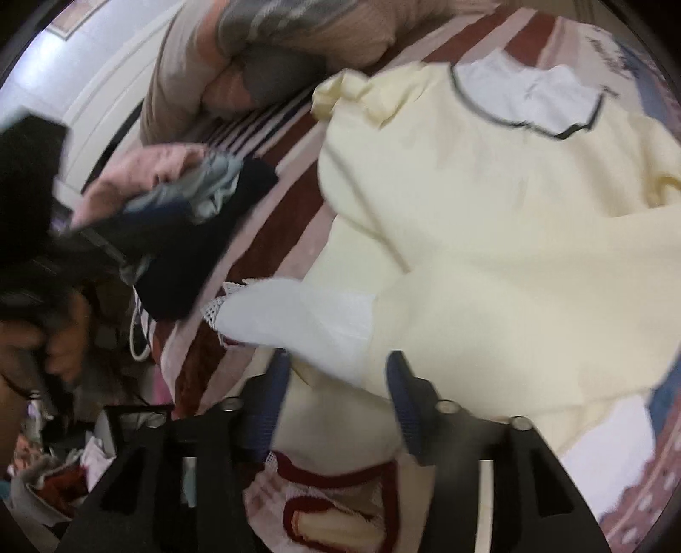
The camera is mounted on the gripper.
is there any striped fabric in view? yes, there is
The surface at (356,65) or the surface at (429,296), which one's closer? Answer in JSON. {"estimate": "surface at (429,296)"}
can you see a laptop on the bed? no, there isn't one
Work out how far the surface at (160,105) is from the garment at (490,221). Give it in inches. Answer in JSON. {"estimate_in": 28}
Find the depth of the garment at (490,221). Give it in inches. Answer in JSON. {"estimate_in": 7}
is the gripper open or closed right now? it's open
